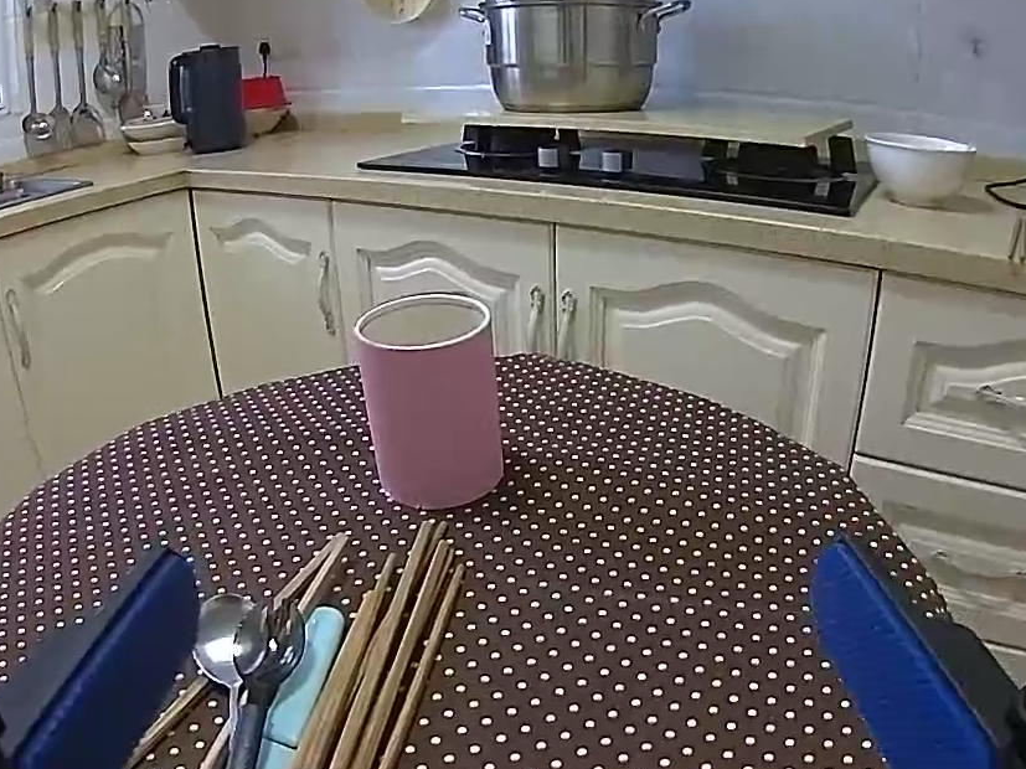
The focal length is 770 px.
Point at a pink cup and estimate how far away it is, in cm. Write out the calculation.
Pixel: (433, 400)
Opposite edges: (366, 406), (498, 395)
Span in the image = √((498 - 366)² + (406 - 395)²) = 132 px
Real span ≈ 7.8 cm
Distance = focal length × real span / span in the image = 770 × 7.8 / 132 = 45.5 cm
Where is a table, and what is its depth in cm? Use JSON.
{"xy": [687, 747], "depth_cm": 27.9}
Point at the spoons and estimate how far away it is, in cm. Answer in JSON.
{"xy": [253, 639], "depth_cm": 31.6}
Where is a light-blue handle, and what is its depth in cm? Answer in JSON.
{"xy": [303, 710], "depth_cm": 29.6}
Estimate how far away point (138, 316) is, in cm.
134.6
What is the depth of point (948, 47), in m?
1.082
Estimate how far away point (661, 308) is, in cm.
91.5
